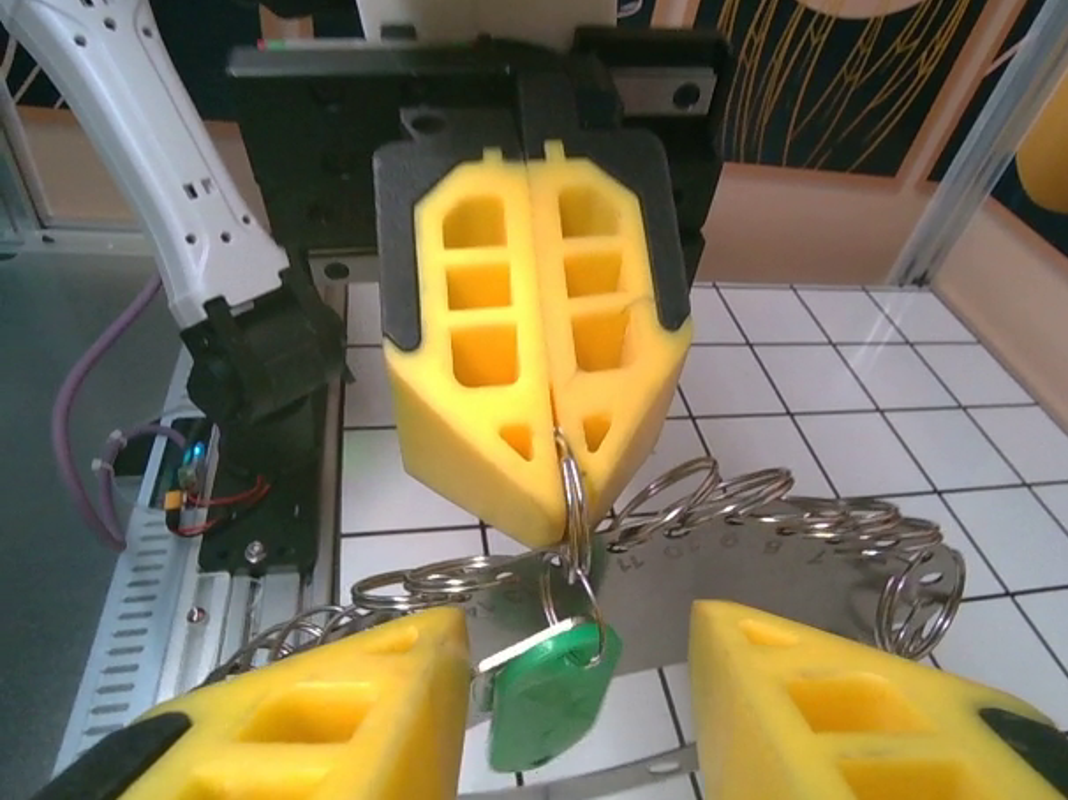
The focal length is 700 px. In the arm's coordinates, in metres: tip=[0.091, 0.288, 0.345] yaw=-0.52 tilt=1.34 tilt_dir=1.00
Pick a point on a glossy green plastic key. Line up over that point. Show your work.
Glossy green plastic key: at (550, 686)
Going straight down, the gripper lands at: (551, 716)
Error right in the picture ≈ 0.000 m
Error up in the picture ≈ 0.004 m
Picture right, in the arm's axes = (cos(yaw), sin(yaw)) = (cos(-0.52), sin(-0.52)) = (0.868, -0.497)
Picture up, in the arm's axes = (-sin(yaw), cos(yaw)) = (0.497, 0.868)
Move = error right × picture right + error up × picture up = 0.000 × (0.868, -0.497) + 0.004 × (0.497, 0.868) = (0.002, 0.003) m
Goal = tip + move = (0.091, 0.288) + (0.002, 0.003) = (0.093, 0.291) m
Length of the move = √(0.002² + 0.003²) = 0.004 m
Lined up already (within 0.02 m)? 0.004 < 0.02, so yes
